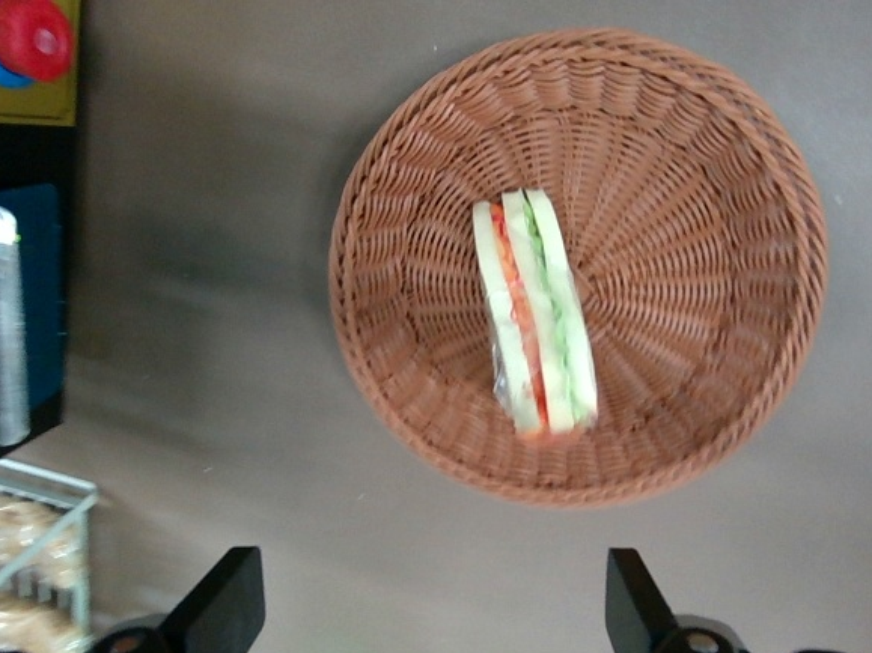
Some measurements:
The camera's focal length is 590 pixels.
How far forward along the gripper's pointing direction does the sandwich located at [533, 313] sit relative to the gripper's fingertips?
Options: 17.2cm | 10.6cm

17.2cm

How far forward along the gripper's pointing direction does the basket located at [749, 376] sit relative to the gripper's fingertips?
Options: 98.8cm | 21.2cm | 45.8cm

21.2cm

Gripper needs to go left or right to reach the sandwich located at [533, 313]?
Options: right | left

right

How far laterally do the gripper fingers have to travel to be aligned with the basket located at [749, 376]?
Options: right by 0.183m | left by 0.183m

right by 0.183m

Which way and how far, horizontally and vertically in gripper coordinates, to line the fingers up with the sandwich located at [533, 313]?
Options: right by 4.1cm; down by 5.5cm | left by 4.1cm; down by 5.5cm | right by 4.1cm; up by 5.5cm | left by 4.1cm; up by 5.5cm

right by 4.1cm; up by 5.5cm

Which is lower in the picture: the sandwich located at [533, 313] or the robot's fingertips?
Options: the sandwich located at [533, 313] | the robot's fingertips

the robot's fingertips

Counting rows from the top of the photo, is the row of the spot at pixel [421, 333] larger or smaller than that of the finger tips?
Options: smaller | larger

smaller

